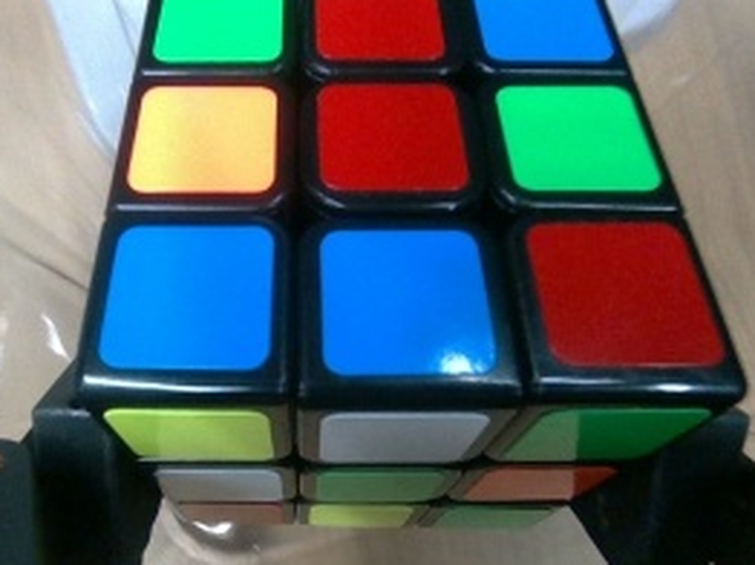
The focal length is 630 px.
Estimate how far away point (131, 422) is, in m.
0.07
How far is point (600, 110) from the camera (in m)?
0.07
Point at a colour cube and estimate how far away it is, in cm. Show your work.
Location: (407, 332)
Edges: (99, 252), (695, 252)
Apparent size = 695 - 99 = 596 px
Physical size: about 6.4 cm
Distance = focal length * physical size / apparent size = 630 * 6.4 / 596 = 6.8 cm
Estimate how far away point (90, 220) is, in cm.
23.0
